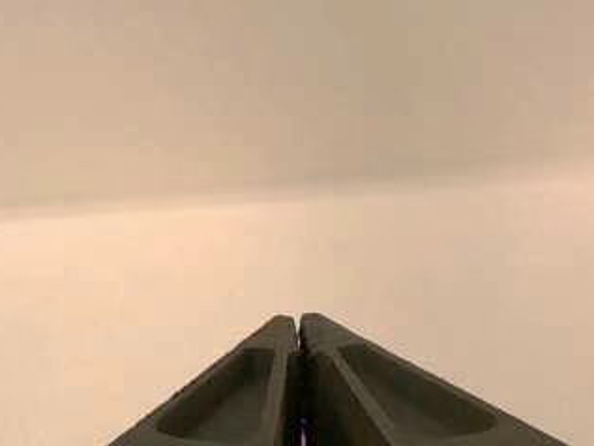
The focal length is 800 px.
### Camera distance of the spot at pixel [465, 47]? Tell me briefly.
589 mm or so.

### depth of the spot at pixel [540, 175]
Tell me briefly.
657 mm.

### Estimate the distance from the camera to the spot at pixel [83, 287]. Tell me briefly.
Close to 618 mm.

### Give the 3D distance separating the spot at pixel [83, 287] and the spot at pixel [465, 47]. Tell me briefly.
Just about 343 mm.

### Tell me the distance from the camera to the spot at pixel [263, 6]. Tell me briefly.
It's 566 mm away.

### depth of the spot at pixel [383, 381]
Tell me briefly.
I'd say 106 mm.

